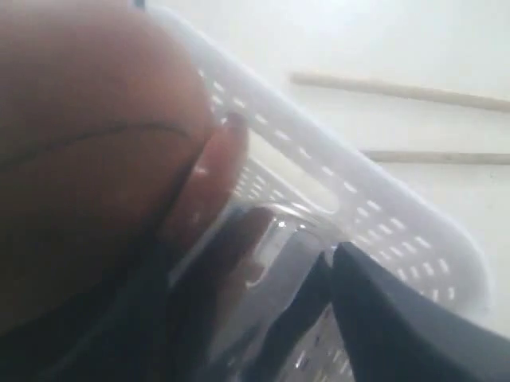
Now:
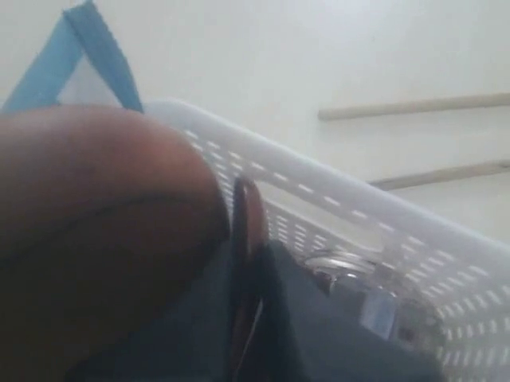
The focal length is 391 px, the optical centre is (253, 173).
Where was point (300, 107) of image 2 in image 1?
[275, 67]
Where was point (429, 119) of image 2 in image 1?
[392, 104]
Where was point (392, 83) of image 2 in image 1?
[364, 63]
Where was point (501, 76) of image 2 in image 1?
[460, 78]
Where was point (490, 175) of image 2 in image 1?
[434, 165]
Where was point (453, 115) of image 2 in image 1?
[413, 105]
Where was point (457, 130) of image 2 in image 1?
[413, 119]
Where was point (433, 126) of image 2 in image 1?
[394, 111]
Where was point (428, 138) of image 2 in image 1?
[387, 121]
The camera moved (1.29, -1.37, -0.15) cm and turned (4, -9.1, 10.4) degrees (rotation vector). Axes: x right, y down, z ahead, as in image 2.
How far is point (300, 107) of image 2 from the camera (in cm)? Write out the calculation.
Same point in image 1: (275, 67)
Lens distortion: small
Corrected for the turn = (275, 67) rotated by (-4, 9.1, -10.4) degrees = (320, 86)
Parallax in y = 86 - 107 = -21 px
Pixels from centre = 86 - 173 = -87 px
Depth = (focal length * move down - pixels from centre * move ahead) / parallax = (391 * (-1.37) - (-87) * (-0.15)) / (-21) = (-535.67 - 13.05) / (-21) = -548.72 / (-21) = 26.1 cm
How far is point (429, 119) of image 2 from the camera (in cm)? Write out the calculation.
Same point in image 1: (392, 104)
Lens distortion: small
Corrected for the turn = (392, 104) rotated by (-4, 9.1, -10.4) degrees = (451, 97)
Parallax in x = 451 - 429 = 22 px
Pixels from centre = 451 - 253 = 198 px
Depth = (focal length * move right - pixels from centre * move ahead) / parallax = (391 * 1.29 - 198 * (-0.15)) / 22 = (504.39 - (-29.7)) / 22 = 534.09 / 22 = 24.3 cm
